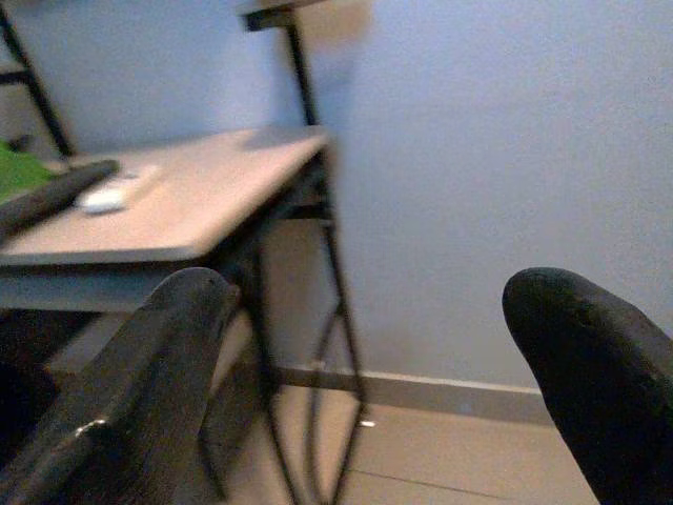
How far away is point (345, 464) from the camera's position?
0.848m

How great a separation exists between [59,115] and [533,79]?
91.6 cm

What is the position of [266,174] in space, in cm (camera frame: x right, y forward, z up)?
(-8.2, 49.4, 8.6)

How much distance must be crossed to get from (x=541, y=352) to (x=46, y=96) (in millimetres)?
1060

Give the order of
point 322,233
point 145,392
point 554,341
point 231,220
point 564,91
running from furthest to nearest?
point 322,233, point 564,91, point 231,220, point 554,341, point 145,392

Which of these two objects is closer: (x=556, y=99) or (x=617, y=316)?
(x=617, y=316)

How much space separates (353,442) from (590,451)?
2.992 ft

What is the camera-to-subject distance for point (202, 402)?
83 mm

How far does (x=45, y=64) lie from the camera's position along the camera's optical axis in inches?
33.28

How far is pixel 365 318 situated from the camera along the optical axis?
884 mm

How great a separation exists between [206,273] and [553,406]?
0.078 metres

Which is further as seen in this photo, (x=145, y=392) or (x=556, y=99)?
(x=556, y=99)

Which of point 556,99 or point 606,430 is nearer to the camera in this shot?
point 606,430

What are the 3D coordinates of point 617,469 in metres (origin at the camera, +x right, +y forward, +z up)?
(0.045, 0.068, -0.036)

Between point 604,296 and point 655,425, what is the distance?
25 millimetres

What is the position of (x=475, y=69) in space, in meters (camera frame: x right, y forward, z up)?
(0.198, 0.598, 0.253)

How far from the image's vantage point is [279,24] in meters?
0.539

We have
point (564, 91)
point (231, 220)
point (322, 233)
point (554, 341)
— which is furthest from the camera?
point (322, 233)

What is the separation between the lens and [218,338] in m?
0.094

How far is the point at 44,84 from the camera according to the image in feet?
2.853

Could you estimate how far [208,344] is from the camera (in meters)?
0.087

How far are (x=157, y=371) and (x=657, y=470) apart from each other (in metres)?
0.075

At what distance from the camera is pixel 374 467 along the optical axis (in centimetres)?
90.6
